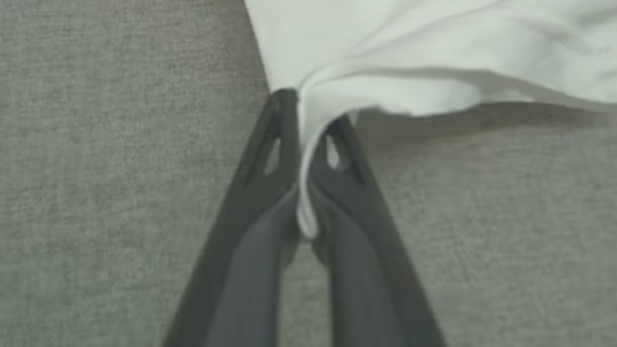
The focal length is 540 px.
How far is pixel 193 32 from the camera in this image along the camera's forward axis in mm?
151

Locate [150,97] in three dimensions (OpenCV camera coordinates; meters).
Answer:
(-0.042, -0.020, 0.141)

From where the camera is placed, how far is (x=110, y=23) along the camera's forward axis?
14.8cm

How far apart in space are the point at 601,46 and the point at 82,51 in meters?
0.151

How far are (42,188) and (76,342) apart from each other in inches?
1.42

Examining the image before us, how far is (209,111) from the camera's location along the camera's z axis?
0.466ft

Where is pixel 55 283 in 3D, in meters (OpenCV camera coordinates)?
(-0.055, 0.024, 0.120)

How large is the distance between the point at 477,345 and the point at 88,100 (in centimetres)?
11.1

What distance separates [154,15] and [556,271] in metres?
0.128

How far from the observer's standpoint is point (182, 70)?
5.73 inches

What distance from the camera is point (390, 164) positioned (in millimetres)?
145

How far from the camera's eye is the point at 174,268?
0.126 meters

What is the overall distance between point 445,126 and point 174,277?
0.082 meters

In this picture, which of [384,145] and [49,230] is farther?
[384,145]

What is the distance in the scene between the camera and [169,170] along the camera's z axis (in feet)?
0.440

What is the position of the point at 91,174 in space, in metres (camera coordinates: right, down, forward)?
(-0.053, 0.000, 0.130)

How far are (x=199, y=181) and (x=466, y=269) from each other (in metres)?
0.068

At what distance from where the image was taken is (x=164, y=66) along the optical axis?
0.476ft

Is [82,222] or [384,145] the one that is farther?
[384,145]

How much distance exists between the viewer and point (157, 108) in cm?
14.0
